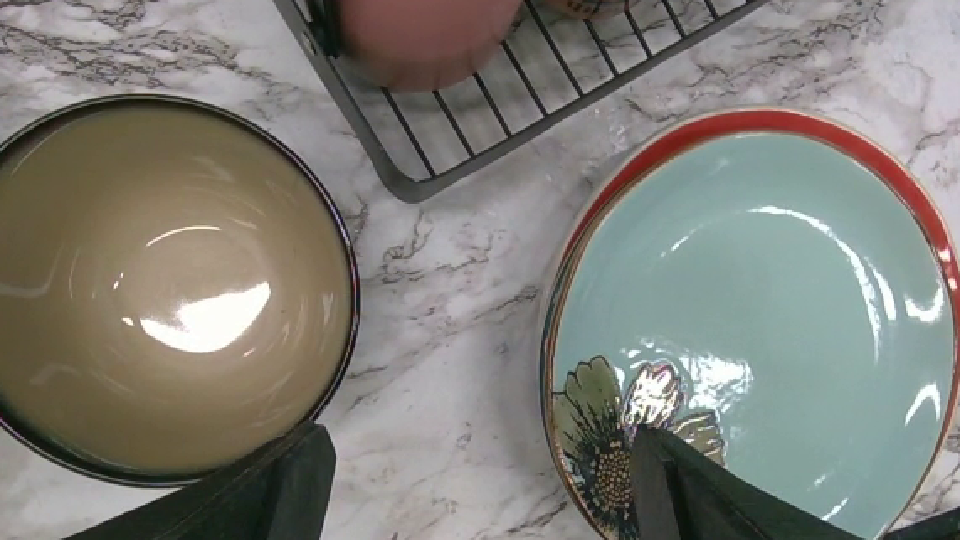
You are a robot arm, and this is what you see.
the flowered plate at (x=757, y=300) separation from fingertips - 7.4 in.
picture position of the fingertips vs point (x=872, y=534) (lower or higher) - Higher.
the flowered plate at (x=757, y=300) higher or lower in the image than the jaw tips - Higher.
